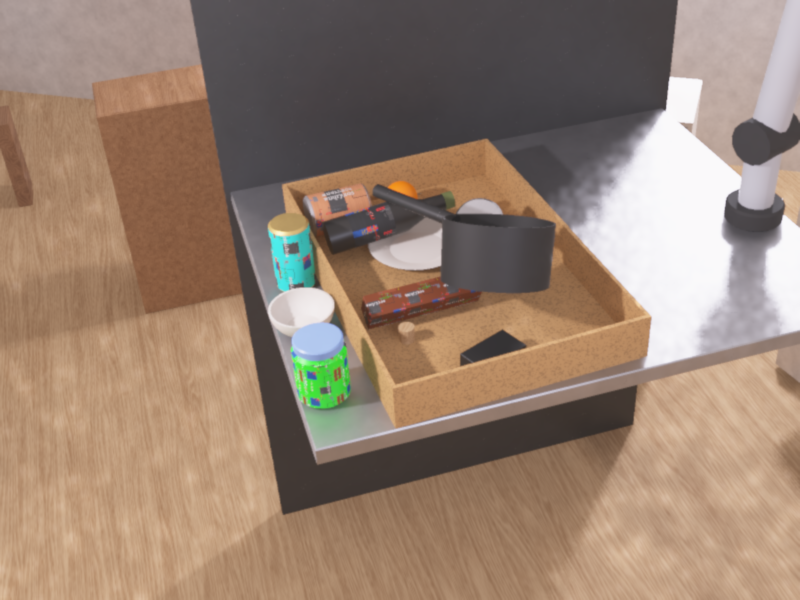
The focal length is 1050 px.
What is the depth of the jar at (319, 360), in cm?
150.7
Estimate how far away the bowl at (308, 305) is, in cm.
166.7
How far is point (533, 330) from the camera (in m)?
1.627
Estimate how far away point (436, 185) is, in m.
1.995
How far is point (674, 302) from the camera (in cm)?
166.9
